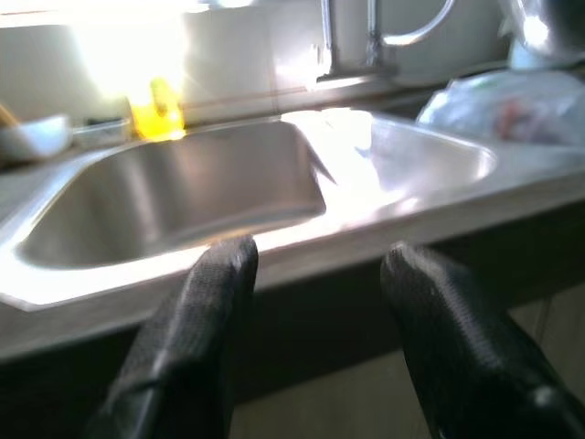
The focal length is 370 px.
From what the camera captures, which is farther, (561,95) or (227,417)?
(561,95)

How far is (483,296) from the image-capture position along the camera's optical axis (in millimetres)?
69

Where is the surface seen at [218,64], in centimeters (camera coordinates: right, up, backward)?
(-13.8, 27.6, -65.6)

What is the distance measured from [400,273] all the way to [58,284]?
0.202 metres

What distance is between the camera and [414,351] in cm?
8.1

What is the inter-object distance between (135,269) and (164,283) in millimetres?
29

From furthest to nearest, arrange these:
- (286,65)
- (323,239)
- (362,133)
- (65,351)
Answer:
(286,65) > (362,133) > (323,239) > (65,351)

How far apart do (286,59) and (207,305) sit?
69.6 cm

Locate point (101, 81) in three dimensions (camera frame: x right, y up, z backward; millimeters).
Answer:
(-321, 230, -614)

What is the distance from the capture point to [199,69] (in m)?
0.650

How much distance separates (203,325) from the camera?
62 millimetres

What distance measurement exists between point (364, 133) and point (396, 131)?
0.264 feet

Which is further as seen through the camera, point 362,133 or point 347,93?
point 347,93

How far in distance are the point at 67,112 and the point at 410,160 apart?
0.553 meters

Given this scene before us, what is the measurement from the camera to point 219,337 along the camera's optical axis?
0.204ft

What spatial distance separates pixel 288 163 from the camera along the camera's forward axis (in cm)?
68.3

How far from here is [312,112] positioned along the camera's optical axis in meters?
0.669

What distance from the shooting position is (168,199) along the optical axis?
0.628 meters

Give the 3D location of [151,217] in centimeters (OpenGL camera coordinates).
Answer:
(-23.4, 0.7, -60.2)

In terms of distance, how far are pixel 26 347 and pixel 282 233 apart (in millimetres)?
139

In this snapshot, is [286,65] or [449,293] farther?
[286,65]

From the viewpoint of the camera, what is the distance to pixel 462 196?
0.256 m

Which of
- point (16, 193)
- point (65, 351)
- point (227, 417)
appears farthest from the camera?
point (16, 193)
